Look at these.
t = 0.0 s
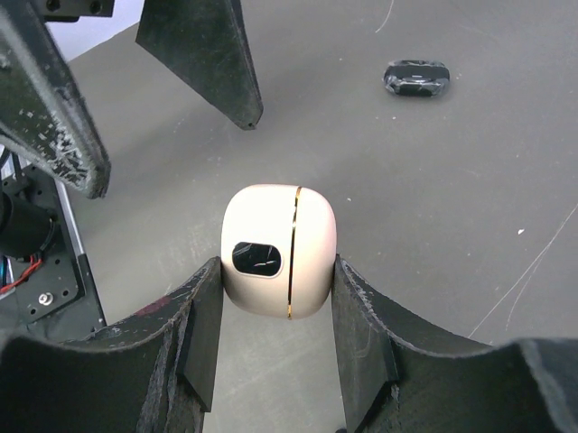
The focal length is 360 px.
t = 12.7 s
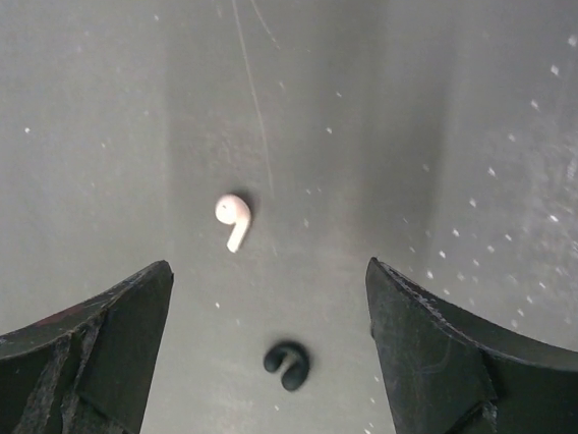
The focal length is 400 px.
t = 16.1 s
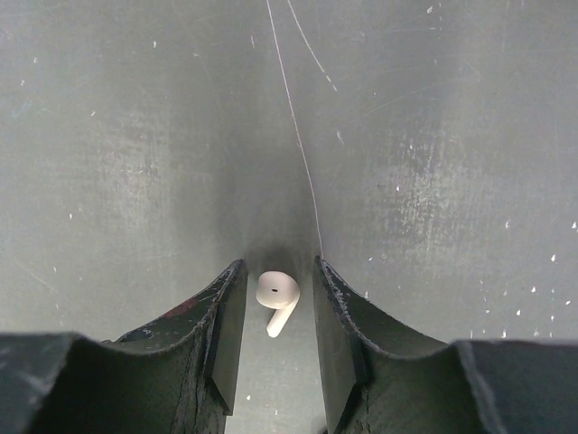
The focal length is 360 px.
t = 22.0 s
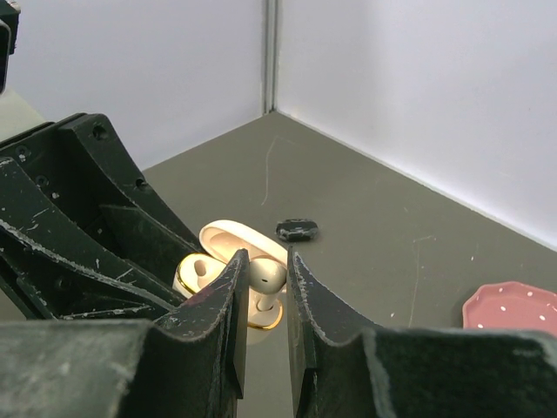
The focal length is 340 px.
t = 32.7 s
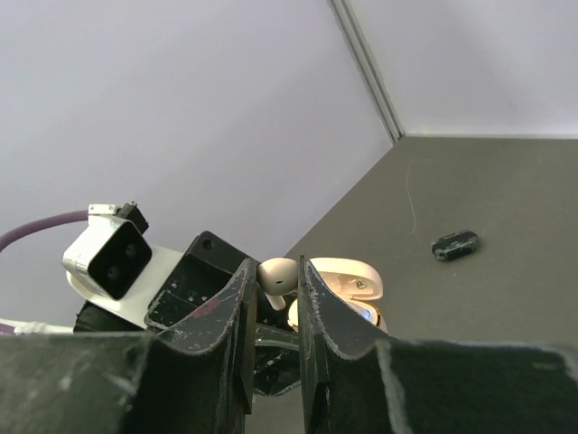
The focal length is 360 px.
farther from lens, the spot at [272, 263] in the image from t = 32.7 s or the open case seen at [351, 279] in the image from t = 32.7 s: the open case seen at [351, 279] in the image from t = 32.7 s
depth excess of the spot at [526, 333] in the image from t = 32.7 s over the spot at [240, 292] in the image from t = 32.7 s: 30 centimeters
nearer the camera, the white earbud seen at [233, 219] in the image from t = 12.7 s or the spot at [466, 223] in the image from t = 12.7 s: the spot at [466, 223] in the image from t = 12.7 s
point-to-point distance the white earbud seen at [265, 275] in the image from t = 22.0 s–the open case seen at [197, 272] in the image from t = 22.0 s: 3 centimeters
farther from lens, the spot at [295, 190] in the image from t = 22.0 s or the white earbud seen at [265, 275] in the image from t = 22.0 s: the spot at [295, 190] in the image from t = 22.0 s
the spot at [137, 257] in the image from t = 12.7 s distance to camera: 25 centimeters
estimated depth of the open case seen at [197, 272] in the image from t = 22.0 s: 16 centimeters
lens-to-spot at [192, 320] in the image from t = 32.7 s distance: 9 centimeters
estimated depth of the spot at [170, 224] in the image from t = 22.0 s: 18 centimeters
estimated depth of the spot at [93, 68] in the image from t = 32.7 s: 57 centimeters
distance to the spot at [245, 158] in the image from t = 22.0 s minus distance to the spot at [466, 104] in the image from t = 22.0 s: 14 centimeters
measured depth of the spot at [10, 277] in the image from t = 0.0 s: 40 centimeters
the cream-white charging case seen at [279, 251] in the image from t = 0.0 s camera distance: 13 centimeters
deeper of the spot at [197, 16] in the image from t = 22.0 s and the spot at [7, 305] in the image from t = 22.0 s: the spot at [197, 16] in the image from t = 22.0 s
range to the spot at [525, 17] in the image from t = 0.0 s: 40 centimeters
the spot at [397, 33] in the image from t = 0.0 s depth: 42 centimeters
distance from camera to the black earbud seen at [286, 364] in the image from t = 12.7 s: 23 centimeters
